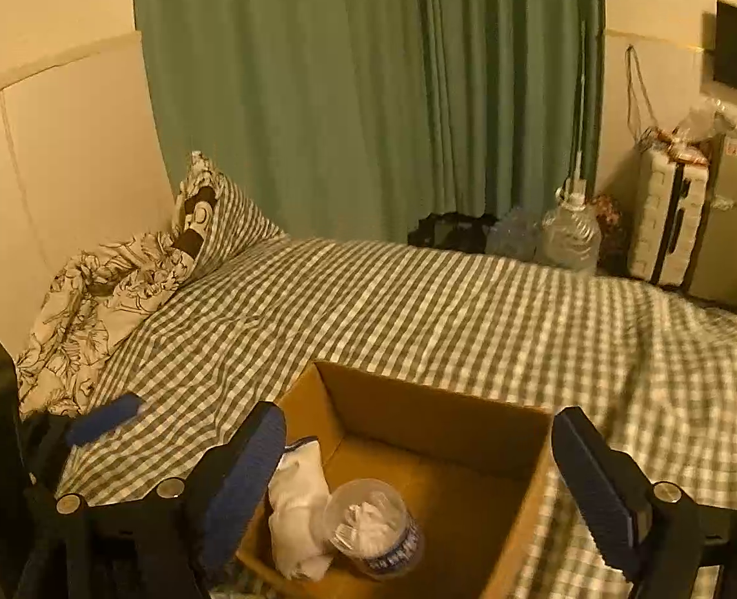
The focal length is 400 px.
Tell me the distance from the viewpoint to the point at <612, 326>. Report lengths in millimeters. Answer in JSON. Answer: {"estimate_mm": 426}
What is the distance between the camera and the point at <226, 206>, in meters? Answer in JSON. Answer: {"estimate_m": 0.674}
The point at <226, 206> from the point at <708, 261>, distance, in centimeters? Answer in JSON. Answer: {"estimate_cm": 187.8}
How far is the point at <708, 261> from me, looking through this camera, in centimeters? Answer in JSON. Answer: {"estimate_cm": 129.7}
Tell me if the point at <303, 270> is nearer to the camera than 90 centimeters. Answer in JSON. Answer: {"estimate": true}
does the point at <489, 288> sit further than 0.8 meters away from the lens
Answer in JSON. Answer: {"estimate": false}
